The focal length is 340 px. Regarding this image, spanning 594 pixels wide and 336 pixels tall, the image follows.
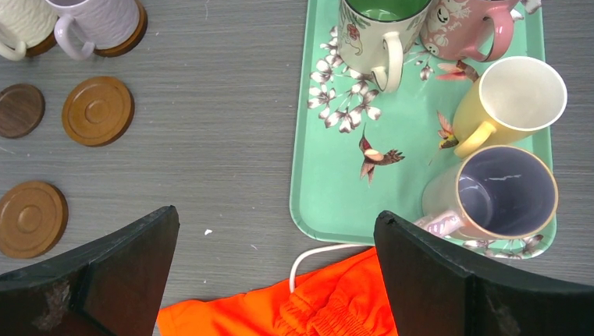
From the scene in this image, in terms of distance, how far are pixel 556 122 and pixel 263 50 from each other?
39.9cm

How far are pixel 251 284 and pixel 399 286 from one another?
32.8 centimetres

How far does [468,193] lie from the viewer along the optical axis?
416 mm

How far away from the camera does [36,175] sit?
47.5cm

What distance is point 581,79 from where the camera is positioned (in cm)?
45.2

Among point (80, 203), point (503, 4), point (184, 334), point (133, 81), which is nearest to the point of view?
point (503, 4)

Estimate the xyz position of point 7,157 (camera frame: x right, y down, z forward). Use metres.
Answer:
(-0.438, -0.016, 0.485)

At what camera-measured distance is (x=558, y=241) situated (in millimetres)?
405

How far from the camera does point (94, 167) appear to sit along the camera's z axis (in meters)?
0.47

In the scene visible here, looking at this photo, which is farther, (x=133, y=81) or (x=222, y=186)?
(x=133, y=81)

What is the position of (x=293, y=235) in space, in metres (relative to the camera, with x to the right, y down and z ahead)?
(-0.004, 0.087, 0.428)

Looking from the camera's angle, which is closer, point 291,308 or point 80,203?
point 291,308

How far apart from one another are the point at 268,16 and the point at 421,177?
0.32m

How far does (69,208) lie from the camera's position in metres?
0.46

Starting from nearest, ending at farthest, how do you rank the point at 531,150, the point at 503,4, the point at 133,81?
the point at 503,4 → the point at 531,150 → the point at 133,81

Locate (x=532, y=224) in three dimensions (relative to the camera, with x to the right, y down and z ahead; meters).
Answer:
(0.211, 0.051, 0.308)

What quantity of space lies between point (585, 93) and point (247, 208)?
0.46m

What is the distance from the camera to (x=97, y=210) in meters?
0.46

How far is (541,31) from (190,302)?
1.856 feet

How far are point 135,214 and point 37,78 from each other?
11.38 inches

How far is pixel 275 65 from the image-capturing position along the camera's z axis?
489mm

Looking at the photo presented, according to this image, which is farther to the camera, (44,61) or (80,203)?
(44,61)

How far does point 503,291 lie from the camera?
6.7 cm
